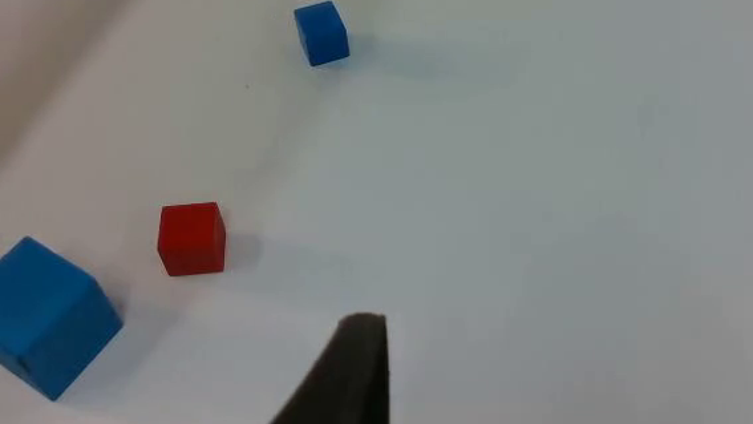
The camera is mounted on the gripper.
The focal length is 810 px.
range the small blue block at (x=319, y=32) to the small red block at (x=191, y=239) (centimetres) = 17.2
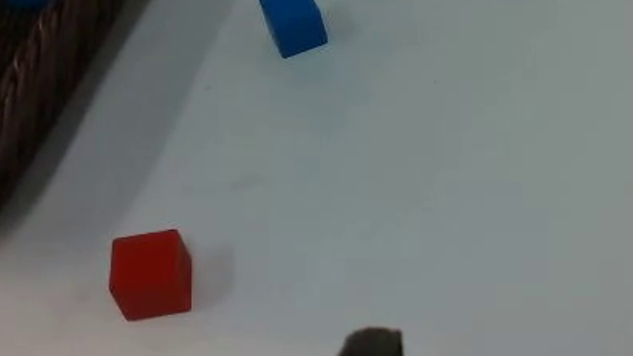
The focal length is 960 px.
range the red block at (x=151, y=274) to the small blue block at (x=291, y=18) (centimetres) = 17.3
